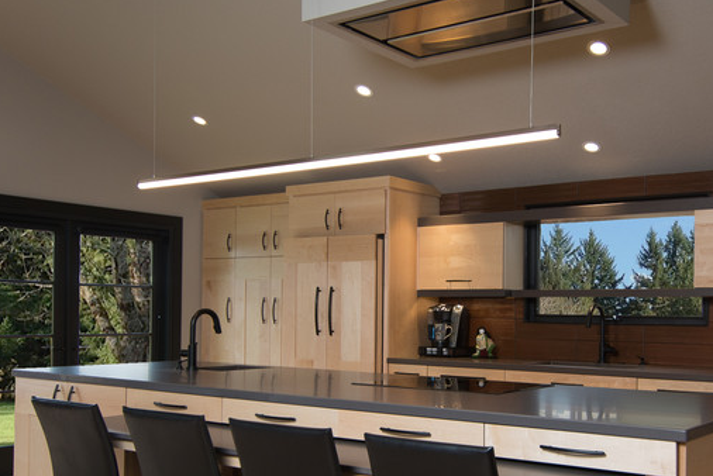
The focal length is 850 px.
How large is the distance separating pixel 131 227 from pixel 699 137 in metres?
4.29

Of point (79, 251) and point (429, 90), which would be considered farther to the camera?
point (79, 251)

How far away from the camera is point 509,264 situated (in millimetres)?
5737

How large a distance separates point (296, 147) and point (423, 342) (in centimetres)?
166

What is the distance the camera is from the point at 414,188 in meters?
6.11

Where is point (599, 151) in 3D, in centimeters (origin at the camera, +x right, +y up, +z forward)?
(150, 53, 517)

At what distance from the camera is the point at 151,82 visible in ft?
19.6

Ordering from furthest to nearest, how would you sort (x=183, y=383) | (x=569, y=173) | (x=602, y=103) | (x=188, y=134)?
(x=188, y=134)
(x=569, y=173)
(x=602, y=103)
(x=183, y=383)

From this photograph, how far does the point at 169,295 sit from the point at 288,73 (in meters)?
2.53

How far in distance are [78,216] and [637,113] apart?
4.04m

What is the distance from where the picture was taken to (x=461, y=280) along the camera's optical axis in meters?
5.84

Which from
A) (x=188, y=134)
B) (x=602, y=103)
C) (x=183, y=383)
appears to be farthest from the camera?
(x=188, y=134)

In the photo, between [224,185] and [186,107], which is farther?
[224,185]

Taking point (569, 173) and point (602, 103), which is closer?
point (602, 103)

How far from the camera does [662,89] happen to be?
4424 mm

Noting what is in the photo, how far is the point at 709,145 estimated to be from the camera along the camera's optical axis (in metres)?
4.76

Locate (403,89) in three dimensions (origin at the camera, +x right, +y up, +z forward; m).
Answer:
(0.29, 0.87, 5.10)

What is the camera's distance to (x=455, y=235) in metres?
5.92

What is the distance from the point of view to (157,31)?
5.37m

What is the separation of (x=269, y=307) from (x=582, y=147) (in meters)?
2.81

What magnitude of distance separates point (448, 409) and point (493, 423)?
18 centimetres

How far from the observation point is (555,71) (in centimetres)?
455

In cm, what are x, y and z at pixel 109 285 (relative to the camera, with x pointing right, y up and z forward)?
(-188, -38, 673)
